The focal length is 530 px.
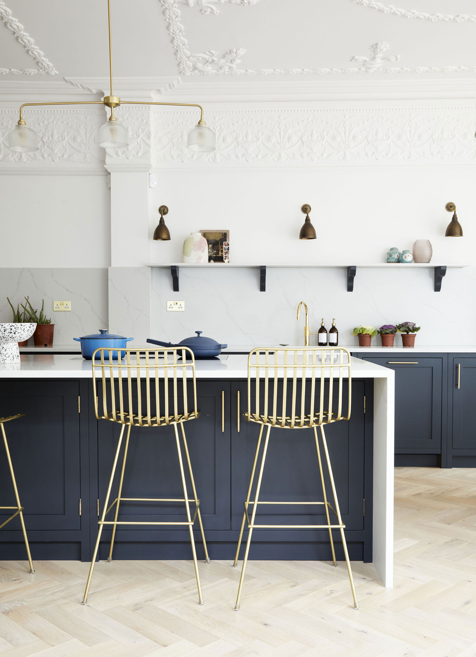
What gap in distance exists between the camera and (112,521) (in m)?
2.44

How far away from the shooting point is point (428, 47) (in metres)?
3.78

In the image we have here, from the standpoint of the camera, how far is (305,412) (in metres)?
2.47

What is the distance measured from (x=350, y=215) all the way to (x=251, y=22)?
1721 millimetres

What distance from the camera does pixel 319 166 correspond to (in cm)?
448

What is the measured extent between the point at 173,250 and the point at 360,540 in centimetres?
291

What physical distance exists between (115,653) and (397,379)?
2855 millimetres

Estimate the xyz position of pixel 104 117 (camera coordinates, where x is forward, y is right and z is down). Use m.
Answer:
(4.48, -1.14, -1.80)

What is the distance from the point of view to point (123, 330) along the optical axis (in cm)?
445

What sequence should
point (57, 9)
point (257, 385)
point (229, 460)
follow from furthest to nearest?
point (57, 9)
point (229, 460)
point (257, 385)

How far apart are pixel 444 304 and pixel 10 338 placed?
3.49 metres

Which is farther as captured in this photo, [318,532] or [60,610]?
[318,532]

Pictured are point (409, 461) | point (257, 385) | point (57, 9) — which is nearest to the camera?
point (257, 385)

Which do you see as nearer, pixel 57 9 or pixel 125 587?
pixel 125 587

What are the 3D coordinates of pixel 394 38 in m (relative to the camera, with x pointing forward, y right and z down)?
(3.67, 1.09, -2.02)

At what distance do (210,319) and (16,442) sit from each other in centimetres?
233

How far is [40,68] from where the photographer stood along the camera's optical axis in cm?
409

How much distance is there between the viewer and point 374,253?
452cm

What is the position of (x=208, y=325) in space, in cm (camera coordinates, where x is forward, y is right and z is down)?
(455, -26, -2)

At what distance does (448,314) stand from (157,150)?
2.86 meters

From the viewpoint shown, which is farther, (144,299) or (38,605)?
(144,299)

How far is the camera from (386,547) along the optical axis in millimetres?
2209

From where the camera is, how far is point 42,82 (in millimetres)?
4332
